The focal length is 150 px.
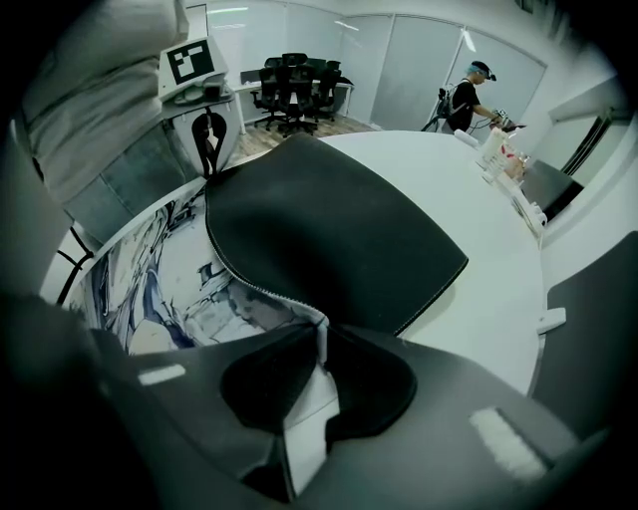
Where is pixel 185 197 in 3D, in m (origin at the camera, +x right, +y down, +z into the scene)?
(-0.201, -0.078, 0.174)

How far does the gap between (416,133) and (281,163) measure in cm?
56.4

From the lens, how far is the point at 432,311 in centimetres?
12.1

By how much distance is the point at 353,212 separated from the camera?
6.21 inches

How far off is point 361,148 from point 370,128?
11.081ft

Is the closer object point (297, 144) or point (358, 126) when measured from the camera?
point (297, 144)

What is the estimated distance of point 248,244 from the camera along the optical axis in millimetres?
141

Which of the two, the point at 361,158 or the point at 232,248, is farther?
the point at 361,158

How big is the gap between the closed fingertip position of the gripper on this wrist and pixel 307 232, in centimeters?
8.2

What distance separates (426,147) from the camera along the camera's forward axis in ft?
1.147

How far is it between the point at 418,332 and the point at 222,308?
0.566ft

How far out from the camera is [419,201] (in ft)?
0.654

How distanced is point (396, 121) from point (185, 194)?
3.512m

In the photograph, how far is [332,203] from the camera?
0.163m

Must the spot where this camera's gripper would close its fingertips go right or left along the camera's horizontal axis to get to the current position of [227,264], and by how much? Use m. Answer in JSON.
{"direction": "left", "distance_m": 0.083}

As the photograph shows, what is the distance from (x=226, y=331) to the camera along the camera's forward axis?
0.333 ft

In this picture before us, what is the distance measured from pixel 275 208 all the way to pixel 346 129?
3.146 metres

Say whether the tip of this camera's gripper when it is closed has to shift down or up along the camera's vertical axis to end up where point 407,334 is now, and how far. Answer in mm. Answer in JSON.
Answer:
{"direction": "down", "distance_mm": 21}

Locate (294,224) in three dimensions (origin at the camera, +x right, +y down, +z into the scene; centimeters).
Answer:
(-2.6, -2.6, 15.1)

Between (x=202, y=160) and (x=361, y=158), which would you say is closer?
(x=202, y=160)

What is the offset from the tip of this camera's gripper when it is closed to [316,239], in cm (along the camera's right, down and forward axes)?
(0.3, -6.3, 3.8)

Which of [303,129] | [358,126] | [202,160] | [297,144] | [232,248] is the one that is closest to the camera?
[232,248]

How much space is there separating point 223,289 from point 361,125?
12.569 ft

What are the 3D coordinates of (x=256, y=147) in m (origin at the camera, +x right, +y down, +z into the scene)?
(-0.898, -1.444, 1.793)

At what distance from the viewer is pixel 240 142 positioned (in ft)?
6.203

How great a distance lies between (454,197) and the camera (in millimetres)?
224

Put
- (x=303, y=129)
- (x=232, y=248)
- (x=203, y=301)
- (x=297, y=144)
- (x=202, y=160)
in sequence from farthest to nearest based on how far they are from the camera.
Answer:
(x=303, y=129) → (x=297, y=144) → (x=202, y=160) → (x=232, y=248) → (x=203, y=301)
